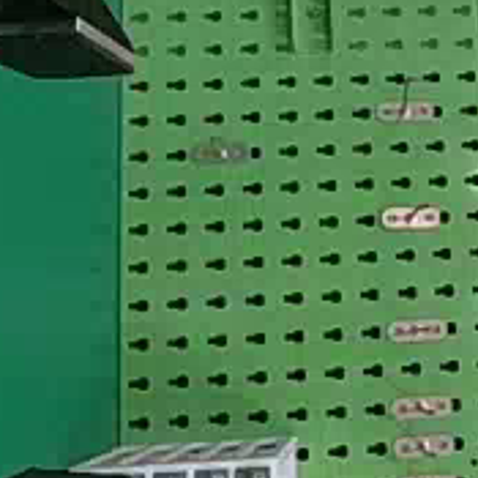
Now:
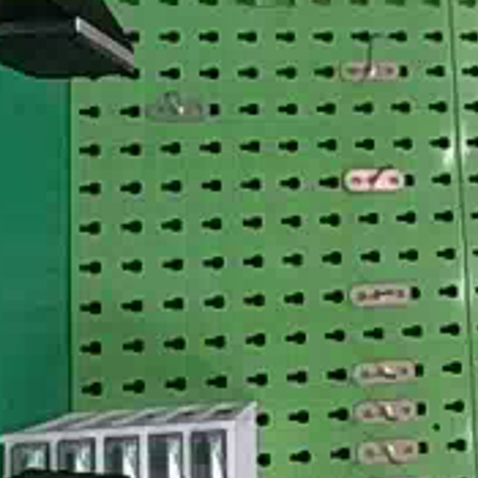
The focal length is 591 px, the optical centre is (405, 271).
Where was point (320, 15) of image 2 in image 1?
[357, 59]
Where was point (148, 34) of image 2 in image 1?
[193, 82]
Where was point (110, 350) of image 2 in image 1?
[157, 386]
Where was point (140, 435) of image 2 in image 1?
[187, 471]
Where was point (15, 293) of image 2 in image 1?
[70, 333]
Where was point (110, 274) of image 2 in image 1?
[157, 312]
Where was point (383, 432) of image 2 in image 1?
[421, 468]
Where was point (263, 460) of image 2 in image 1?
out of view
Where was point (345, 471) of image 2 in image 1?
out of view
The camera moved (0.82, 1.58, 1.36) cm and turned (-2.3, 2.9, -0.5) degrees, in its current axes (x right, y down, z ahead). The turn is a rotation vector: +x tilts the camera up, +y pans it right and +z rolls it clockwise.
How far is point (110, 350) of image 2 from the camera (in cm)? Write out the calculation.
In image 1: (157, 386)
Lens distortion: small
With the camera's turn undone = (157, 386) rotated by (2.3, -2.9, 0.5) degrees = (122, 362)
Disparity in x = 122 - 110 = 12 px
Pixels from centre = 122 - 405 = -283 px
Depth = (focal length · move right - pixels from centre · move ahead) / disparity = (591 · 0.82 - (-283) · 1.36) / 12 = (484.62 - (-384.88)) / 12 = 869.5 / 12 = 72.5 cm
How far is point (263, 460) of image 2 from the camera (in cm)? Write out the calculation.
In image 1: out of view, so can't triangulate
Depth by eye ≈ 74.4 cm
